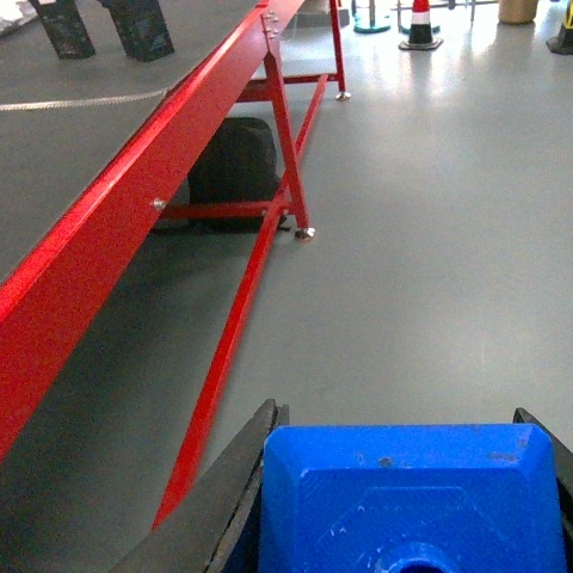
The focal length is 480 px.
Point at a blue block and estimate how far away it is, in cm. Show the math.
Pixel: (362, 498)
Endpoints: (263, 498), (558, 498)
Span in pixels = 558 - 263 = 295 px
Actual span ≈ 4.1 cm
Depth = focal length · actual span / span in pixels = 480 · 4.1 / 295 = 6.7 cm
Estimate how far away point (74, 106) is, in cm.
84.2
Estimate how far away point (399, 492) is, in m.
0.065
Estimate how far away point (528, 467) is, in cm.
6.6
